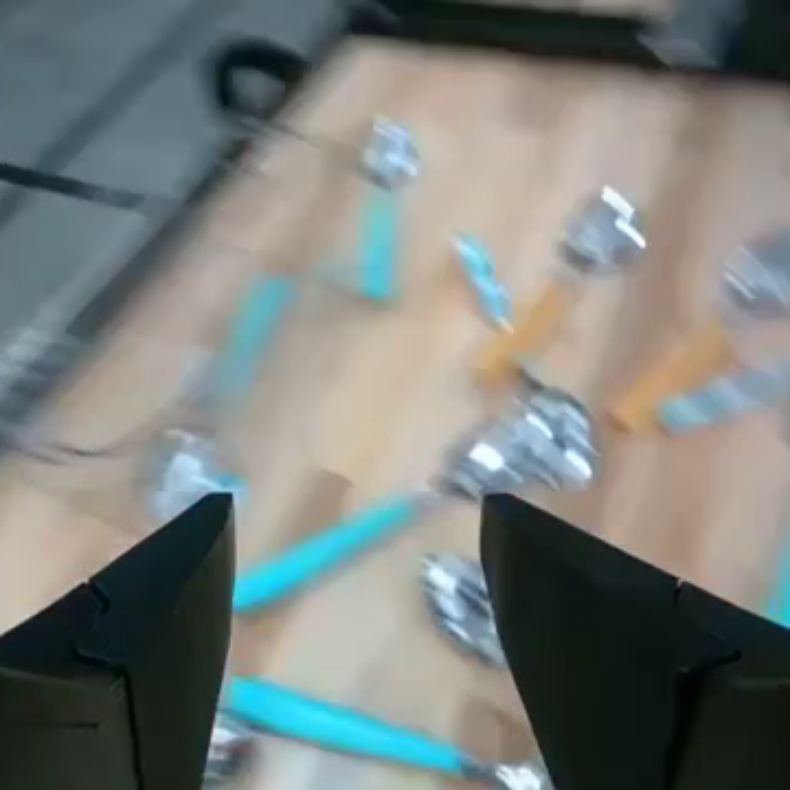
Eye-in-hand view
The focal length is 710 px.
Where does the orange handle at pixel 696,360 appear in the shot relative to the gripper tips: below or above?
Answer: Above.
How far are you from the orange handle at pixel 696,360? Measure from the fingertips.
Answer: Roughly 39 centimetres.
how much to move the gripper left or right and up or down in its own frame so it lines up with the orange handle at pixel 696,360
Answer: 23 centimetres to the right, then 7 centimetres down.
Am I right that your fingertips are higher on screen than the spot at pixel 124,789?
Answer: Yes.
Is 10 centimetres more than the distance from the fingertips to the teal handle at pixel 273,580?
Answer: No.
